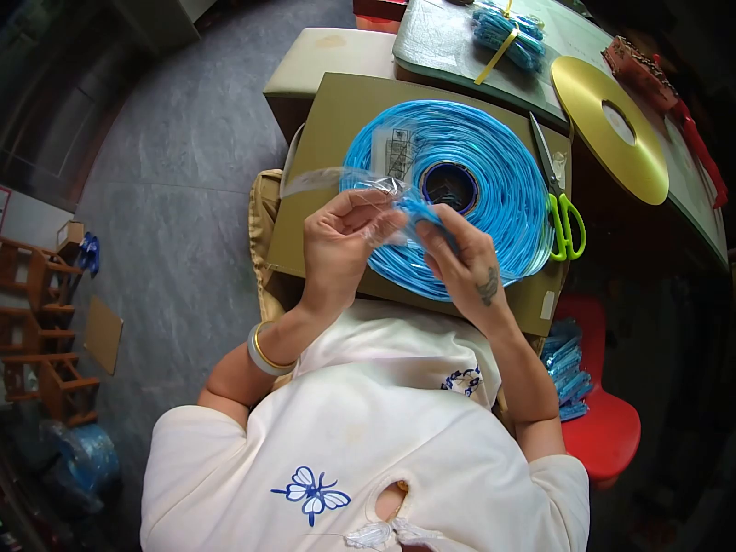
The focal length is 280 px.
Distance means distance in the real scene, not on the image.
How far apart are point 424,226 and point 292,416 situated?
193 millimetres

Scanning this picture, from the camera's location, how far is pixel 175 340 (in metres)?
0.929

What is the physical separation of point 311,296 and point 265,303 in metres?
0.202

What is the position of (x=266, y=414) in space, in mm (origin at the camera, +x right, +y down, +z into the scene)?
(-92, 126, 224)

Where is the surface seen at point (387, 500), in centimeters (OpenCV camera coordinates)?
(1.6, 15.7, 15.2)

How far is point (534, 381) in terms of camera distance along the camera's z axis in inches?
10.20

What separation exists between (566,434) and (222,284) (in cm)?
117.3

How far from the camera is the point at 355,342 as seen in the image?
0.351m

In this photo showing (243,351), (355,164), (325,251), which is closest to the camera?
(325,251)

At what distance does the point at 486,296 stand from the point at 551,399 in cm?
19.2

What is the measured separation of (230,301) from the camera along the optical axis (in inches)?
36.77

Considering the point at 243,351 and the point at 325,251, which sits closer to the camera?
the point at 325,251

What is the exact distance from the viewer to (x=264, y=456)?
0.535 ft

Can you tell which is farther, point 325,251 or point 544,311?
point 544,311

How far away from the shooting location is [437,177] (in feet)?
1.325

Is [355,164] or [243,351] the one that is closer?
[243,351]

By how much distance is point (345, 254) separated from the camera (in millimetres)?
221

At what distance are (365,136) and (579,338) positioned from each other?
0.641m

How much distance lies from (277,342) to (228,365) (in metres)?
0.082

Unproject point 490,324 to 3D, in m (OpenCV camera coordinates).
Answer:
(0.108, 0.042, 0.228)

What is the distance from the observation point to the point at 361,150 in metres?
0.353

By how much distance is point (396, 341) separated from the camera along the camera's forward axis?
1.134 feet

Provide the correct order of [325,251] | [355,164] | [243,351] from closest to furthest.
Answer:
[325,251]
[243,351]
[355,164]
